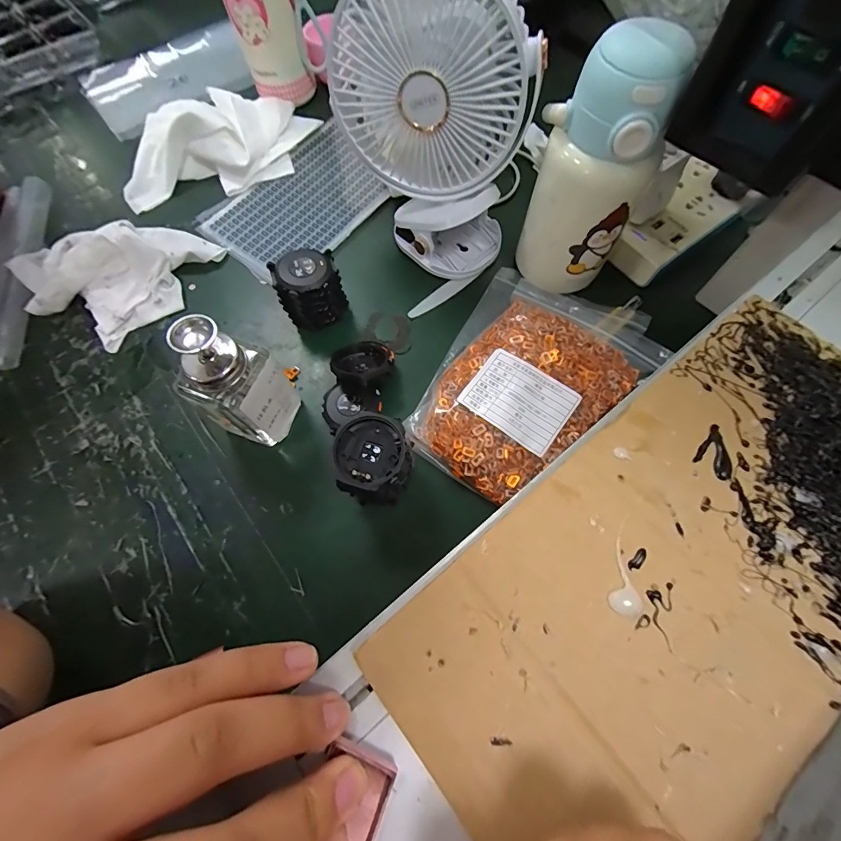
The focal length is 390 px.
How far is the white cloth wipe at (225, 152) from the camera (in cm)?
43.9
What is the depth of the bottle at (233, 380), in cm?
27.9
